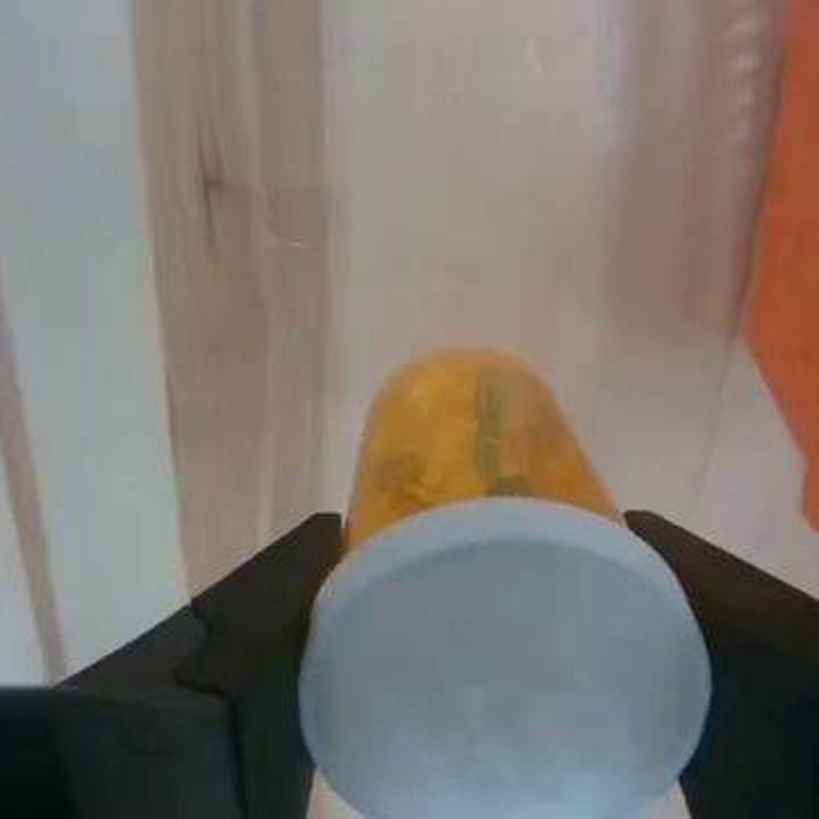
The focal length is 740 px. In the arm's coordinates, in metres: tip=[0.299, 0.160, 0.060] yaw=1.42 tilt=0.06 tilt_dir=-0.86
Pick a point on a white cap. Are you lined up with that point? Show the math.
White cap: at (508, 679)
Where the gripper would land: (484, 538)
Gap right in the image ≈ 0.001 m
Gap up in the image ≈ 0.008 m (measured in the arm's xy plane; from this camera angle, the point appears below the landing spot)
Image right, in the arm's axes = (cos(yaw), sin(yaw)) = (cos(1.42), sin(1.42)) = (0.150, 0.989)
Image up, in the arm's axes = (-sin(yaw), cos(yaw)) = (-0.989, 0.150)
Move = gap right · image right + gap up · image up = 0.001 · (0.150, 0.989) + 0.008 · (-0.989, 0.150) = (-0.008, 0.002) m
New position = tip + move = (0.299, 0.160) + (-0.008, 0.002) = (0.291, 0.162) m
Length of the move = √((-0.008)² + 0.002²) = 0.008 m
Lined up (within 0.02 m)? 0.008 < 0.02, so yes
